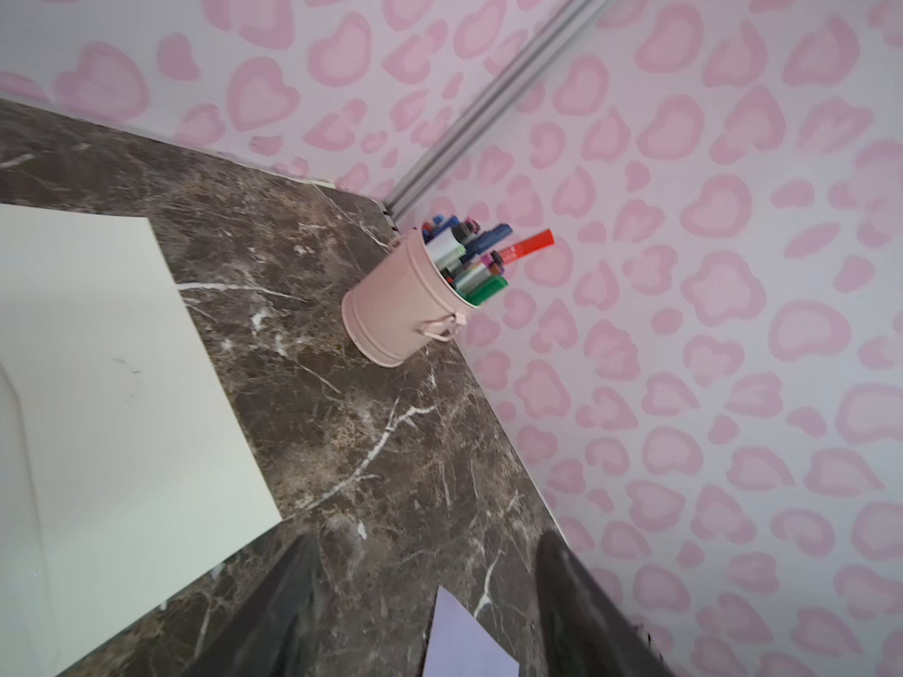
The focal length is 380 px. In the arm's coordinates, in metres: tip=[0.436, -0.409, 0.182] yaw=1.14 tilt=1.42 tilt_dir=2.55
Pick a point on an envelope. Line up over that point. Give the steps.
Envelope: at (81, 483)
Spot straight below the gripper: (149, 668)
Offset right in the image: about -0.063 m
Offset up in the image: about 0.057 m
Image right, in the arm's axes = (cos(yaw), sin(yaw)) = (cos(1.14), sin(1.14)) = (0.418, 0.909)
Image up, in the arm's axes = (-sin(yaw), cos(yaw)) = (-0.909, 0.418)
Move = offset right * image right + offset up * image up = -0.063 * (0.418, 0.909) + 0.057 * (-0.909, 0.418) = (-0.078, -0.033) m
Goal = tip + move = (0.436, -0.409) + (-0.078, -0.033) = (0.358, -0.442) m
Distance to move = sqrt((-0.078)^2 + (-0.033)^2) = 0.085 m
Lined up to begin with (within 0.02 m)? 0.085 >= 0.02, so no
